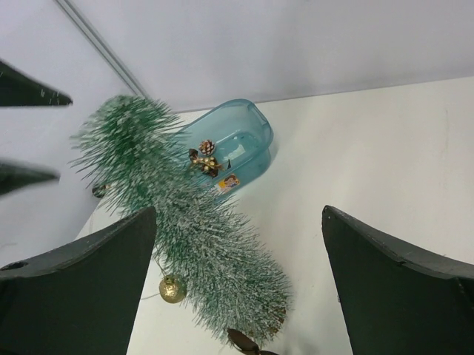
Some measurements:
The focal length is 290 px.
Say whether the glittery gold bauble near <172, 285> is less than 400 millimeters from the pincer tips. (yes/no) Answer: yes
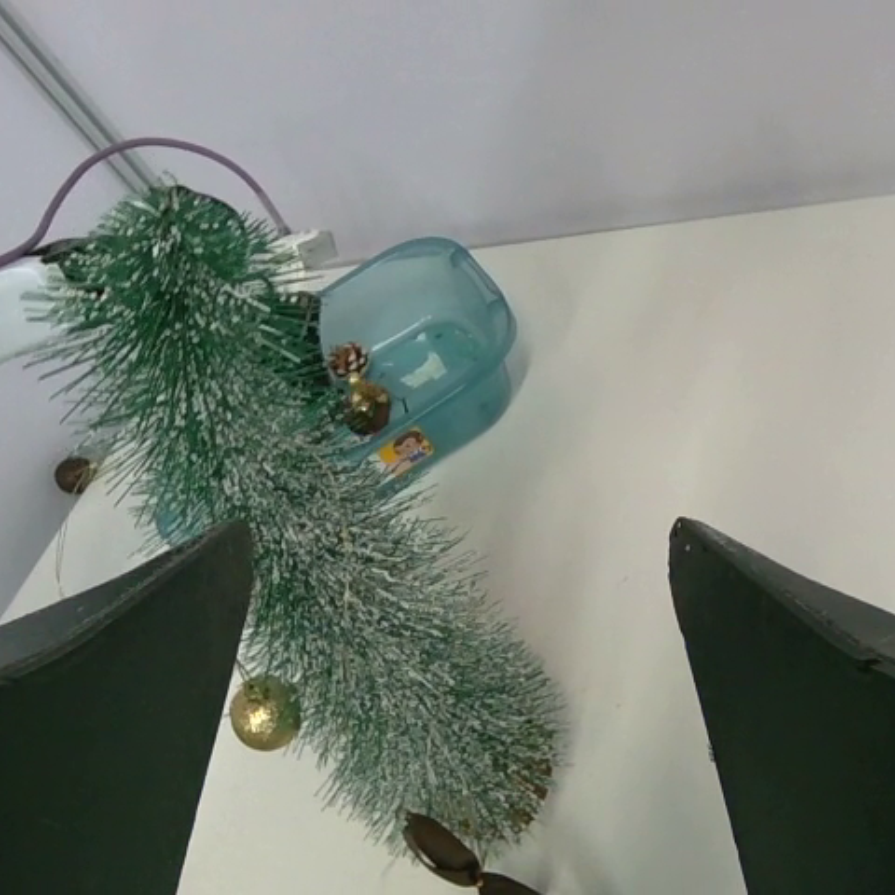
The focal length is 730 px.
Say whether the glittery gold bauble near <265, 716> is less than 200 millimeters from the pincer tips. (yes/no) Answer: no
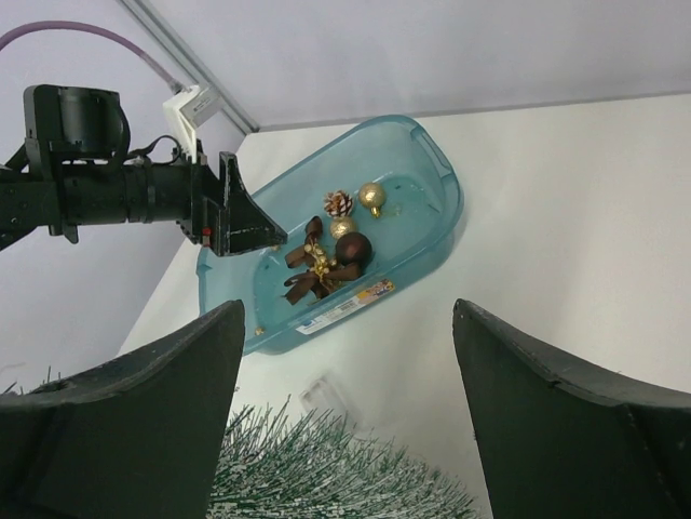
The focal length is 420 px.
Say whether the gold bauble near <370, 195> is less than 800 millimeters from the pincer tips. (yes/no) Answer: yes
